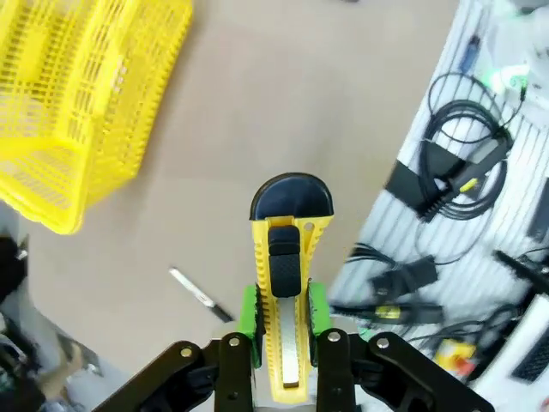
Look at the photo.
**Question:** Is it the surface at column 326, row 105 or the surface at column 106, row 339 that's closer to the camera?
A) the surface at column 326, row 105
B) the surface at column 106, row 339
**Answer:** A

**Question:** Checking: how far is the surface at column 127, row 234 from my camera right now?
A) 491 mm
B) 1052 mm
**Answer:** A

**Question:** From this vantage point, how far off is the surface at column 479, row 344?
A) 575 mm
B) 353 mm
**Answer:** A

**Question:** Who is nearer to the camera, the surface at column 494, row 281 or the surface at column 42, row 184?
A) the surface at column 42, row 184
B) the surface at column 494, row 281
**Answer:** A

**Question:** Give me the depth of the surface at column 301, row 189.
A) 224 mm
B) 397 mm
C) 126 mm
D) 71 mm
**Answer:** C

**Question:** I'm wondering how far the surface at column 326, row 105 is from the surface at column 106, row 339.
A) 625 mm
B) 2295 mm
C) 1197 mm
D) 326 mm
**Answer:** A

